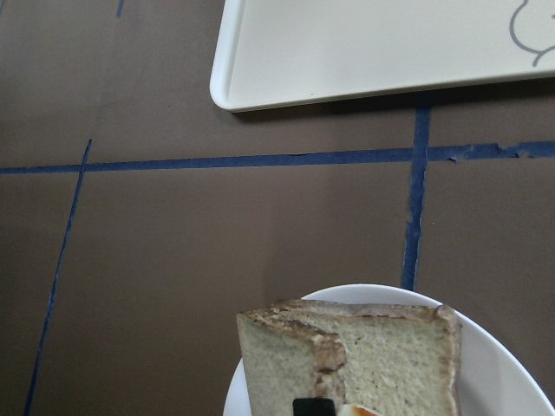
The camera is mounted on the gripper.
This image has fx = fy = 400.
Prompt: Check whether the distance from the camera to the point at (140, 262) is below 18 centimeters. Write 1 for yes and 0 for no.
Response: 0

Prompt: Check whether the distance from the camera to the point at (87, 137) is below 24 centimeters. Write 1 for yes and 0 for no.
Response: 0

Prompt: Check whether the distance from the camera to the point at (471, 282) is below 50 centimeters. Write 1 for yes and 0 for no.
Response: 1

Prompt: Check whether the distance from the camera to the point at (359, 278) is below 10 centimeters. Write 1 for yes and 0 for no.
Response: 0

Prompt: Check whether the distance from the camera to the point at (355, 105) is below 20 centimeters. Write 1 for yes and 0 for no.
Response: 0

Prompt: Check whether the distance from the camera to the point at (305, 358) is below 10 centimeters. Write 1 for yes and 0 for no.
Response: 0

